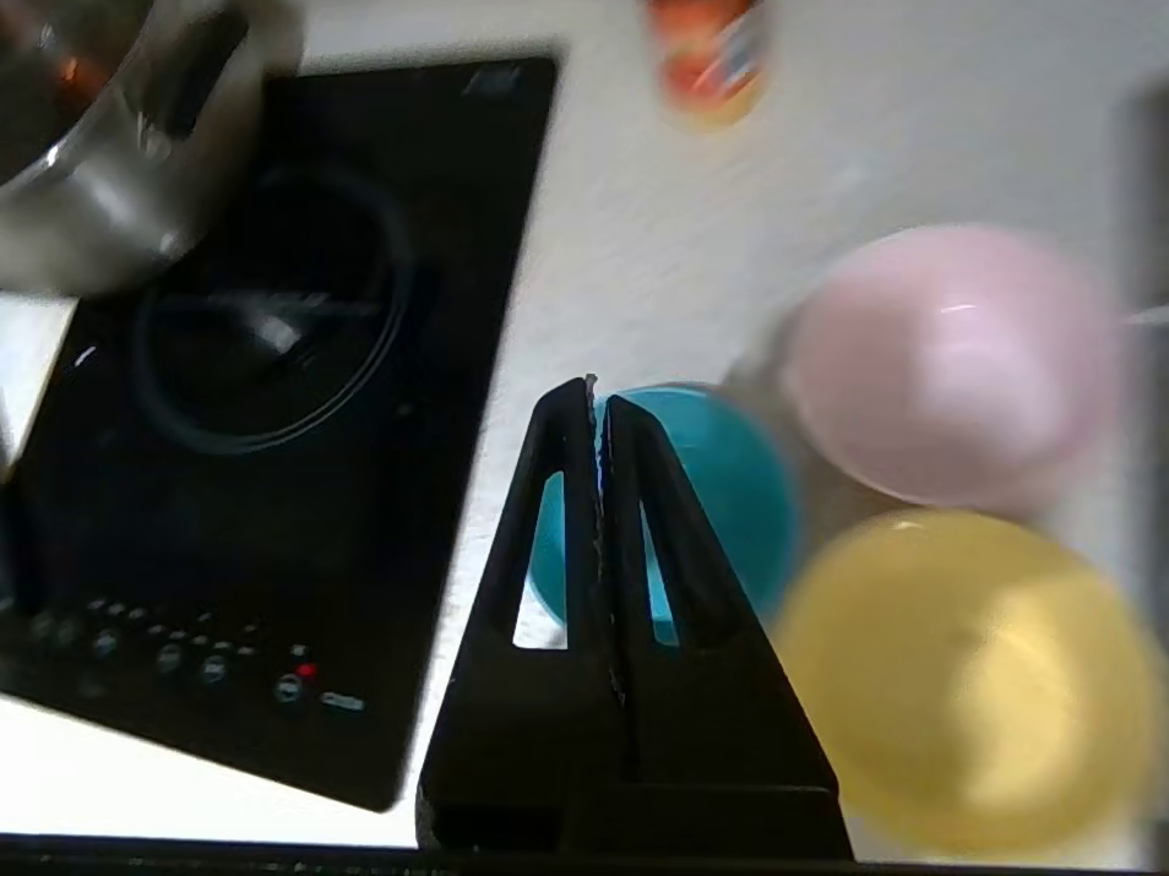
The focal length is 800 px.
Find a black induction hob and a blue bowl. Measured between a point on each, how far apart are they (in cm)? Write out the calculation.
Black induction hob: pixel (245, 463), depth ≈ 43.7 cm
Blue bowl: pixel (724, 451), depth ≈ 33.6 cm
Difference across the image ≈ 23.5 cm
Depth difference = 43.7 - 33.6 = 10.1 cm
Straight-line distance = sqrt(difference across the image^2 + depth difference^2) = sqrt(23.5^2 + 10.1^2) = 25.6 cm
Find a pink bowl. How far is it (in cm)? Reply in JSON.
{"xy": [953, 353], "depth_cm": 34.5}
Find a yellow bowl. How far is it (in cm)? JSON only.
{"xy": [964, 645], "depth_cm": 31.1}
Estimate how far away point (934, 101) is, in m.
0.380
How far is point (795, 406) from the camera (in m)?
0.356
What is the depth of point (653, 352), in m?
0.389
